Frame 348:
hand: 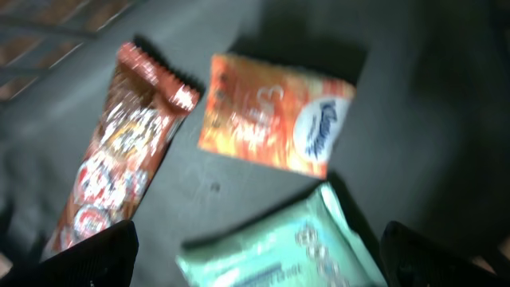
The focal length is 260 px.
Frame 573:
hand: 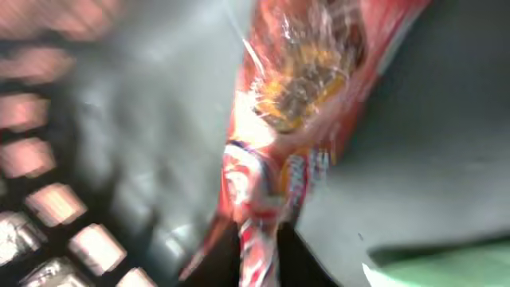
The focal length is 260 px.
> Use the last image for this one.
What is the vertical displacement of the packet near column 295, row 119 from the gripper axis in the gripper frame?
Up 4.0 cm.
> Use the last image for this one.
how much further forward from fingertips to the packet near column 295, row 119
~1.3 cm.
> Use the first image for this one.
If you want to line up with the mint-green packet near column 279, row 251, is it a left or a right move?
Right.
